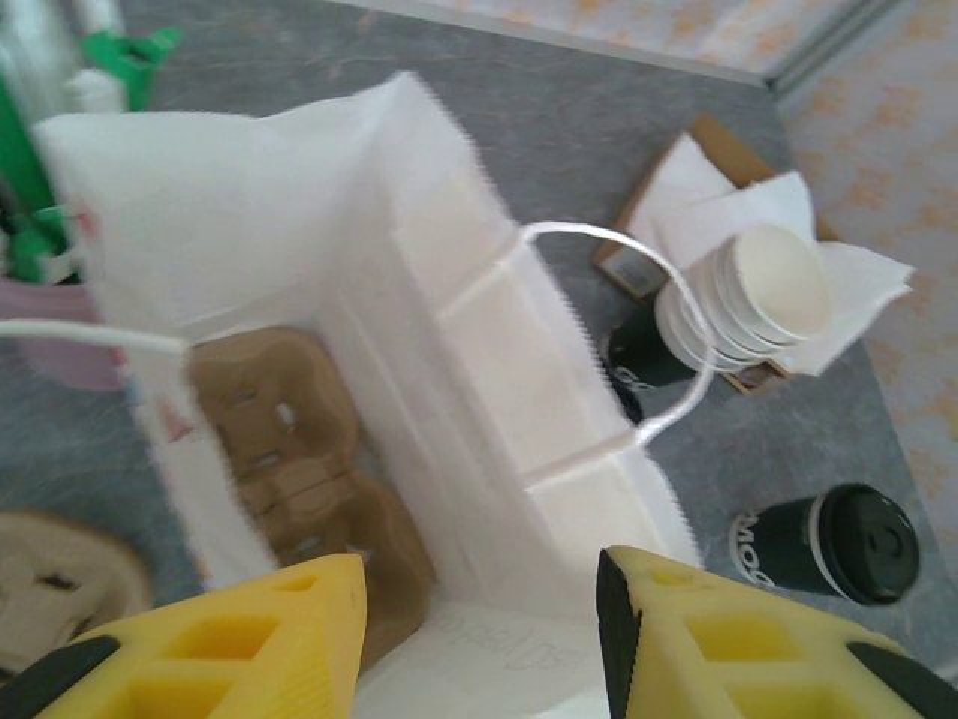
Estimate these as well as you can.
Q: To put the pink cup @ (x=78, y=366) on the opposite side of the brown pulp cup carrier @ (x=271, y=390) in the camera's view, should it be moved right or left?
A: Right
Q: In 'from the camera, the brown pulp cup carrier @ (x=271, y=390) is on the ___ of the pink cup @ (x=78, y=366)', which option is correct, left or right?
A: Right
